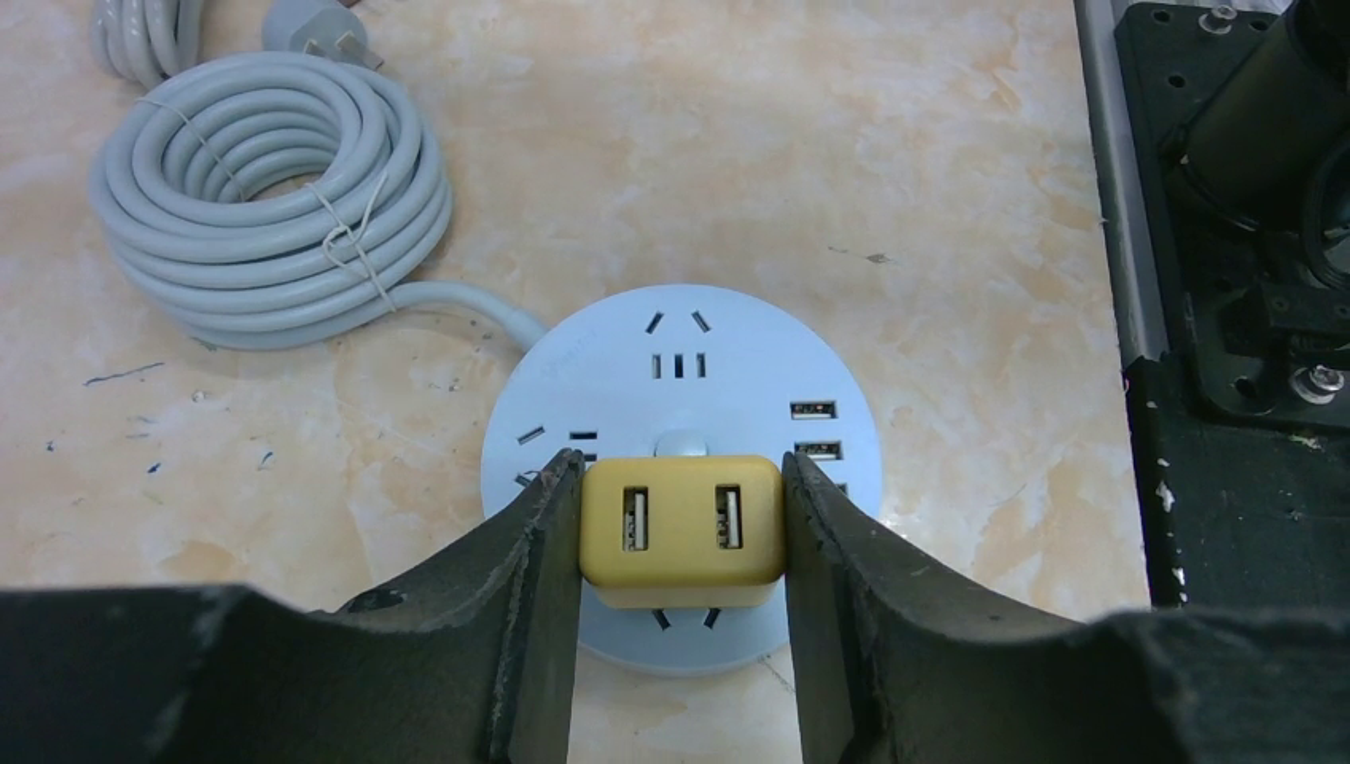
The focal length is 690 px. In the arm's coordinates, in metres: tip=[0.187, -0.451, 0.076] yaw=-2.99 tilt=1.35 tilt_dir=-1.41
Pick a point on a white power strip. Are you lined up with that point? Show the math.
White power strip: pixel (672, 373)
Where the gripper would land if lowered straight down: (686, 471)
Gap right in the image ≈ -0.005 m
Gap up in the image ≈ 0.040 m
Image right, in the arm's axes = (cos(yaw), sin(yaw)) = (cos(-2.99), sin(-2.99)) = (-0.989, -0.151)
Image up, in the arm's axes = (-sin(yaw), cos(yaw)) = (0.151, -0.989)
Move = gap right × image right + gap up × image up = -0.005 × (-0.989, -0.151) + 0.040 × (0.151, -0.989) = (0.011, -0.039) m
New position = tip + move = (0.187, -0.451) + (0.011, -0.039) = (0.198, -0.490) m
Length of the move = √(0.011² + (-0.039)²) = 0.041 m
Lined up (within 0.02 m)? 0.041 ≥ 0.02, so no
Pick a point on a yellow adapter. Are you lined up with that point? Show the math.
Yellow adapter: pixel (682, 513)
Where the gripper would land if lowered straight down: (686, 471)
Gap right in the image ≈ -0.001 m
Gap up in the image ≈ -0.014 m
Image right, in the arm's axes = (cos(yaw), sin(yaw)) = (cos(-2.99), sin(-2.99)) = (-0.989, -0.151)
Image up, in the arm's axes = (-sin(yaw), cos(yaw)) = (0.151, -0.989)
Move = gap right × image right + gap up × image up = -0.001 × (-0.989, -0.151) + (-0.014) × (0.151, -0.989) = (-0.001, 0.014) m
New position = tip + move = (0.187, -0.451) + (-0.001, 0.014) = (0.186, -0.437) m
Length of the move = √((-0.001)² + 0.014²) = 0.014 m
Lined up (within 0.02 m)? 0.014 < 0.02, so yes
